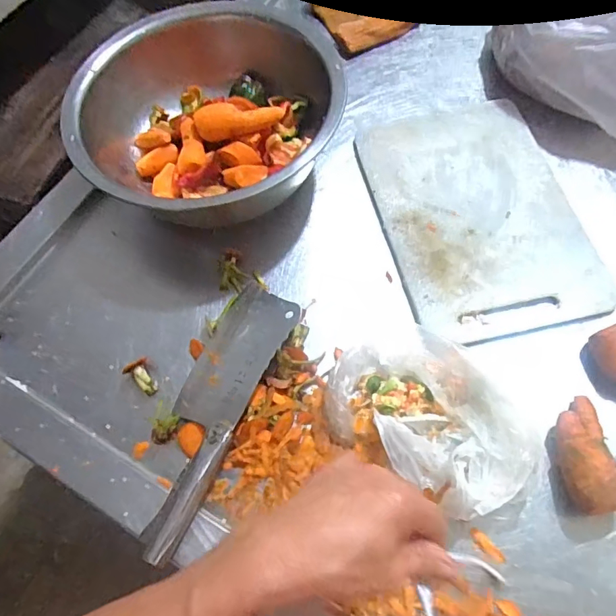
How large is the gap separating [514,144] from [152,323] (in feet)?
1.759

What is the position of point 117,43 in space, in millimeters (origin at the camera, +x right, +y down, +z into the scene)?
(-252, -348, 650)

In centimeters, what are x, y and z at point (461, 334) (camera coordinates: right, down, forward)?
(17.8, 3.1, 55.9)

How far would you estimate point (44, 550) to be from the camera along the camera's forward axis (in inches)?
47.85

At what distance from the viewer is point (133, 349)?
1.922 feet

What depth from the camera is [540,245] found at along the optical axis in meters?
0.591

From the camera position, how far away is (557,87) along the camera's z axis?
2.117ft

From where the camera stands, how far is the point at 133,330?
599 mm

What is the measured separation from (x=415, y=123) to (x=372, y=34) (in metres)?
0.176

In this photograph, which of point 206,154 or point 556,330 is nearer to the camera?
point 556,330

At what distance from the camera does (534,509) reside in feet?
1.573

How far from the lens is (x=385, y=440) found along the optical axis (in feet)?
1.581

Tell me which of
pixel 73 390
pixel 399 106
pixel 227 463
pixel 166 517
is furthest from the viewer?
pixel 399 106

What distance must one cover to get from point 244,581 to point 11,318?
493mm

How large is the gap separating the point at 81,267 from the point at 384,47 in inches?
22.51

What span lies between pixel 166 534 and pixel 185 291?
29.1cm

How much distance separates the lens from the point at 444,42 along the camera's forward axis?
0.778m

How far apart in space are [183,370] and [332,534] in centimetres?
33.4

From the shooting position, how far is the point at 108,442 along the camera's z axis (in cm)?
53.0

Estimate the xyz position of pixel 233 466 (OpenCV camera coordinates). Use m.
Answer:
(-0.078, 0.168, 0.510)

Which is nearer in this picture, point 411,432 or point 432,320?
point 411,432

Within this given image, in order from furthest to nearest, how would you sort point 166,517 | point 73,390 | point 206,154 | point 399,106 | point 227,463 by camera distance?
point 399,106 → point 206,154 → point 73,390 → point 227,463 → point 166,517

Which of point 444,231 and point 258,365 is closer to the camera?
point 258,365
